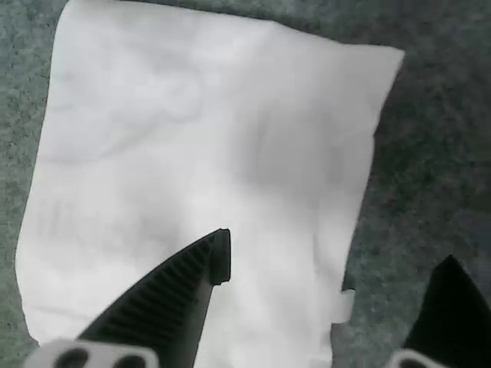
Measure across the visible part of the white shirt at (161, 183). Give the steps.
Real span ≈ 17.5 cm
Opposite edges: (36, 161), (356, 219)
Apparent span = √((356 − 36)² + (219 − 161)²) = 325 px
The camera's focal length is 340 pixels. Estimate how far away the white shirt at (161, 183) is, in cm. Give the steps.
Distance = focal length × real span / apparent span = 340 × 17.5 / 325 = 18.3 cm
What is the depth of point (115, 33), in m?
0.176
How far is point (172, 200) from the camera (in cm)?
17.5
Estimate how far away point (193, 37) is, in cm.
17.0
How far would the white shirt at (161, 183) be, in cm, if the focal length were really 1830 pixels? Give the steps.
Distance = focal length × real span / apparent span = 1830 × 17.5 / 325 = 98.5 cm
